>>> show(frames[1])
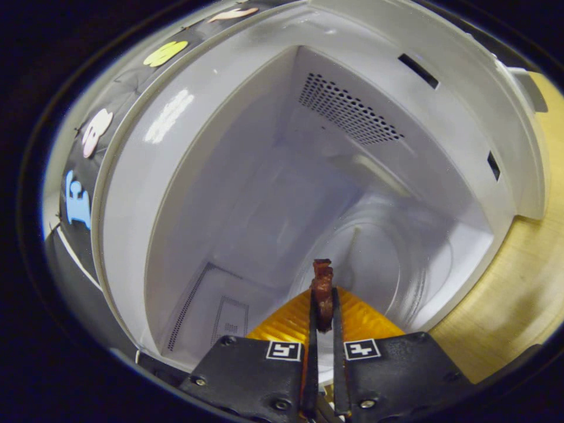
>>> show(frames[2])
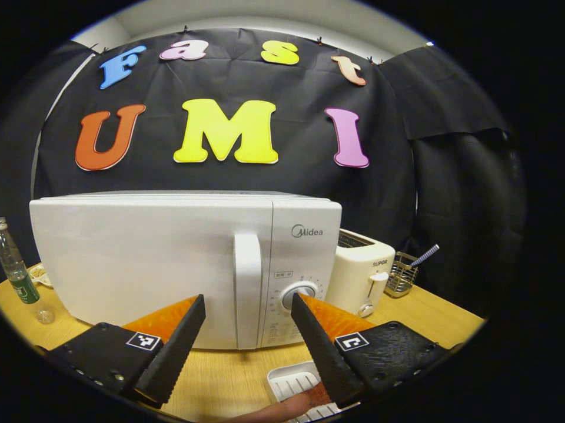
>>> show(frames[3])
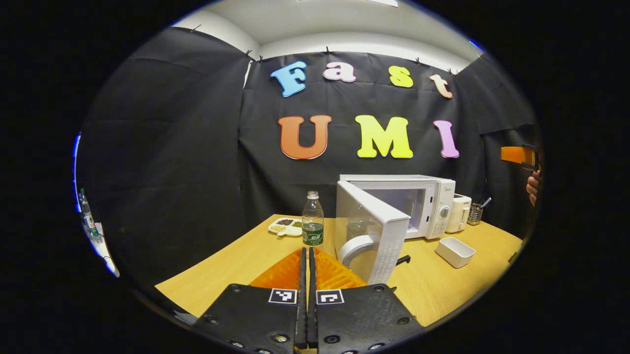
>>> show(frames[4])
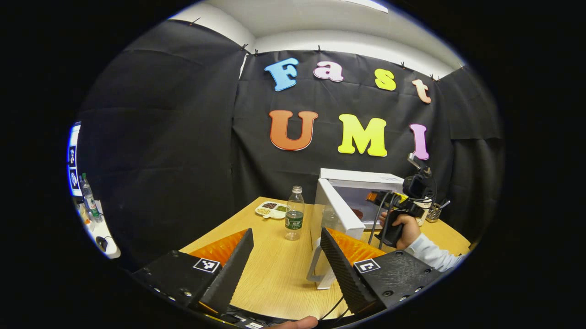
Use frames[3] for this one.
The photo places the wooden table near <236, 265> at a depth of 30.9 cm.
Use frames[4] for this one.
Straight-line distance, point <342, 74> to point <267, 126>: 69.3 cm.
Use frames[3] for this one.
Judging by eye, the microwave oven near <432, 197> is 38.5 cm from the camera.
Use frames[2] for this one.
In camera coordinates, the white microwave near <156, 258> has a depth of 12.7 cm.
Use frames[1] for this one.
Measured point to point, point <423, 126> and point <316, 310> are 13.2 cm apart.
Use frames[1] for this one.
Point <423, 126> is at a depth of 5.8 cm.
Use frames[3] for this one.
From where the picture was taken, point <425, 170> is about 73.8 cm away.
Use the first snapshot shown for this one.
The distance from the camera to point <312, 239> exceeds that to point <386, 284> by 18.9 cm.
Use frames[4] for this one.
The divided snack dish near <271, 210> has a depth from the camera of 63.1 cm.
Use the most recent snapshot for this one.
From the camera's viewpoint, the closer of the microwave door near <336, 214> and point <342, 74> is the microwave door near <336, 214>.
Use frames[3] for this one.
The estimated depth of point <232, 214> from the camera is 74.9 cm.
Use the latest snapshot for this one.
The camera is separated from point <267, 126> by 87.6 cm.
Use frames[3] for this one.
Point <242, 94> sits 78.9 cm from the camera.
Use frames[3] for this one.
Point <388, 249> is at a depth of 12.7 cm.
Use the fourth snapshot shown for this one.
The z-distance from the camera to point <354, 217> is 20.1 cm.
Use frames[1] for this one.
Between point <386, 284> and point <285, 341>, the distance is 14.2 cm.
